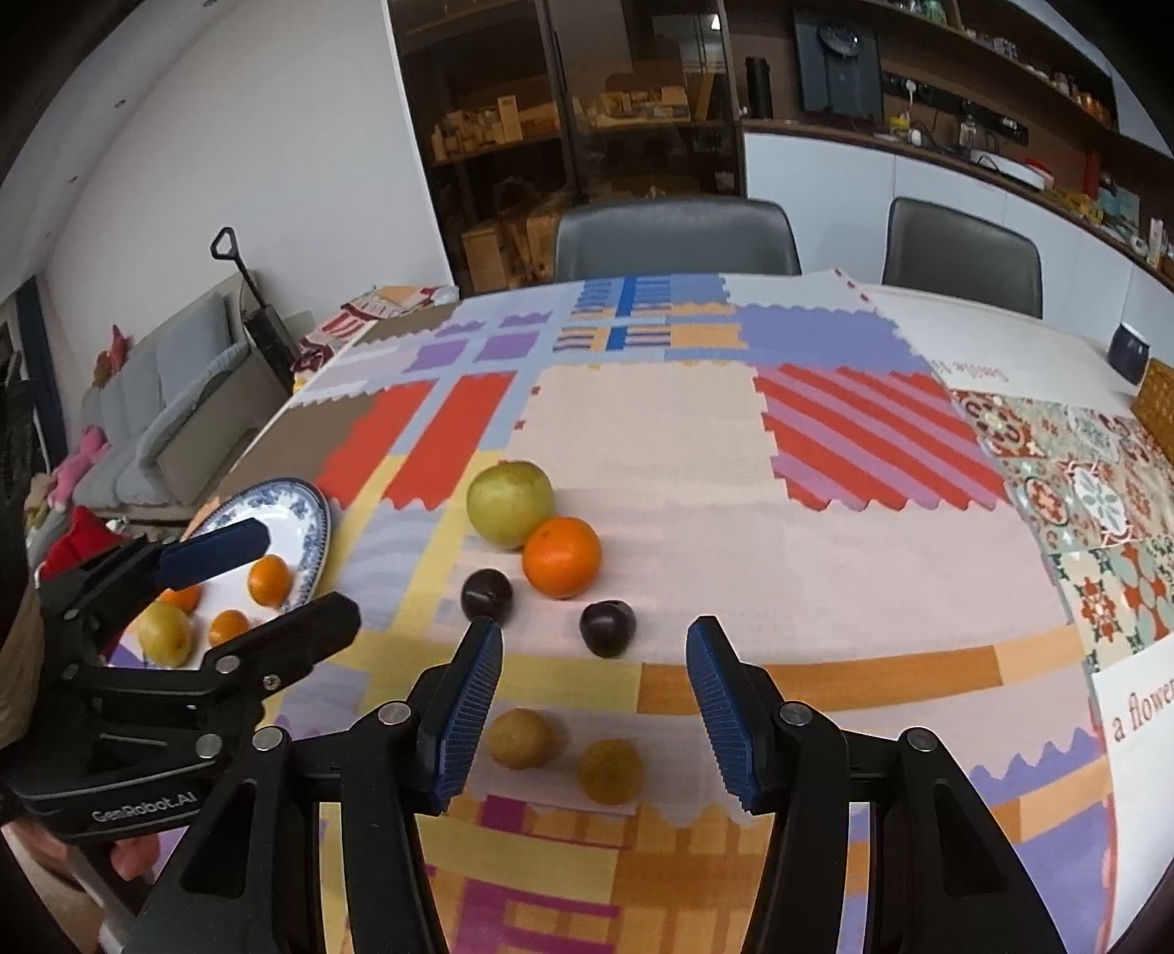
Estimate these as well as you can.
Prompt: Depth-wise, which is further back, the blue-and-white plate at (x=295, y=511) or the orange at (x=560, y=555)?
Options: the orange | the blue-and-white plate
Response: the blue-and-white plate

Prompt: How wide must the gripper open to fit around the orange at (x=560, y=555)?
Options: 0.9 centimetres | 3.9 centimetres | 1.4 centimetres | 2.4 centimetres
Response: 3.9 centimetres

